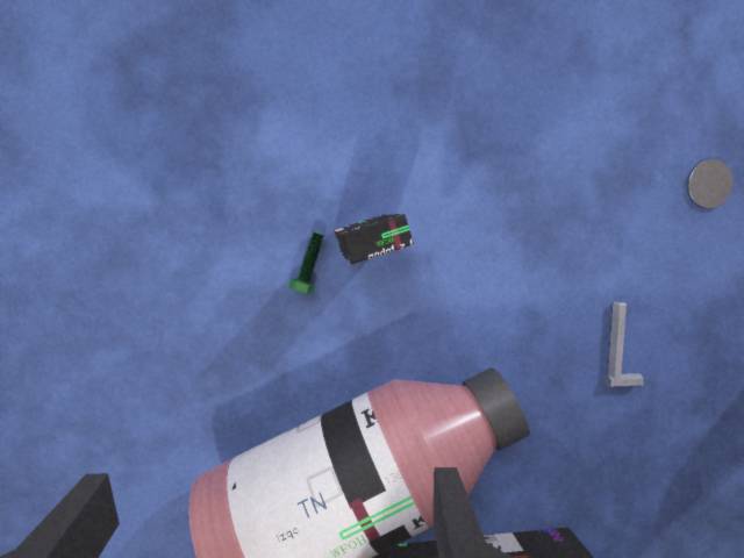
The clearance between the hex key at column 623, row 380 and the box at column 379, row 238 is 109mm.
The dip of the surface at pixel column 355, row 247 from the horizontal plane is 1°.
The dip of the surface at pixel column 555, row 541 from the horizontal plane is 90°.
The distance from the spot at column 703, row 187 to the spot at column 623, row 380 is 96mm.
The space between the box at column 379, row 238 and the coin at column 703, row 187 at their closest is 140mm.
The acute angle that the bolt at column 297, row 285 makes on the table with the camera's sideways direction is 71°.
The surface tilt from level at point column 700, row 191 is 0°.
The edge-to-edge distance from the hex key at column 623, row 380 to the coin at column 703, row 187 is 56mm.
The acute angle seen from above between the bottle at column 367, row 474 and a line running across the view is 25°.
